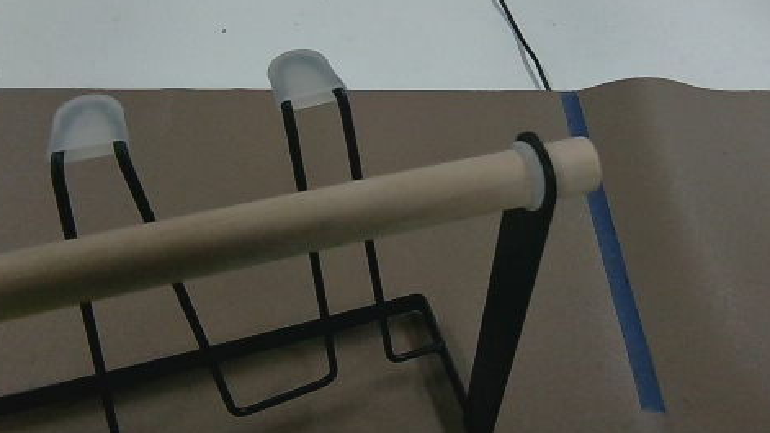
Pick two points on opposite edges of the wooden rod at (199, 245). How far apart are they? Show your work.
Real span ≈ 1.3 cm
Opposite edges: (193, 215), (206, 274)
Apparent span = √((206 − 193)² + (274 − 215)²) = 60 px
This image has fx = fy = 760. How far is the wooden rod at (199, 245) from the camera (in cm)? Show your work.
Depth = focal length × real span ÷ apparent span = 760 × 1.3 ÷ 60 = 16.5 cm
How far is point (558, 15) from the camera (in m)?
0.673
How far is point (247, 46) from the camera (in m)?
0.627
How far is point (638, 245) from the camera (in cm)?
38.1
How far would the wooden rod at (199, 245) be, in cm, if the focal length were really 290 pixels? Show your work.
Depth = focal length × real span ÷ apparent span = 290 × 1.3 ÷ 60 = 6.3 cm
